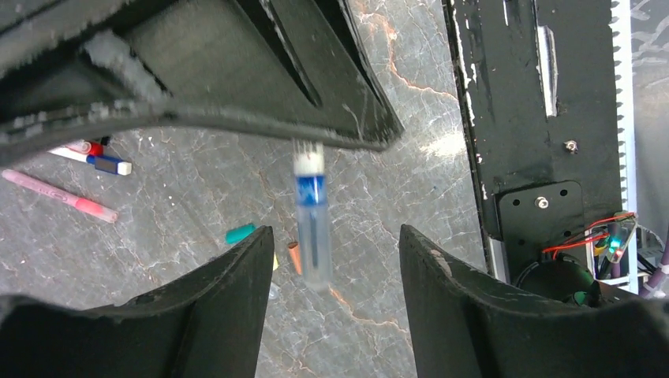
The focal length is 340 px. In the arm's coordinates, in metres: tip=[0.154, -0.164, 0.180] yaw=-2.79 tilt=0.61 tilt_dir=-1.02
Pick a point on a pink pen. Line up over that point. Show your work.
Pink pen: pixel (84, 205)
Going straight down, the gripper lands at: (335, 232)
Gap right in the image ≈ -0.282 m
Gap up in the image ≈ -0.051 m (as if seen from straight overhead; perspective puts the point's pixel above the landing spot)
Image right, in the arm's axes = (cos(yaw), sin(yaw)) = (cos(-2.79), sin(-2.79)) = (-0.939, -0.344)
Image up, in the arm's axes = (-sin(yaw), cos(yaw)) = (0.344, -0.939)
Move = gap right × image right + gap up × image up = -0.282 × (-0.939, -0.344) + (-0.051) × (0.344, -0.939) = (0.247, 0.145) m
Target = tip + move = (0.154, -0.164) + (0.247, 0.145) = (0.401, -0.019) m
Distance to move = √(0.247² + 0.145²) = 0.286 m
Already lined up (within 0.02 m)? 0.286 ≥ 0.02, so no
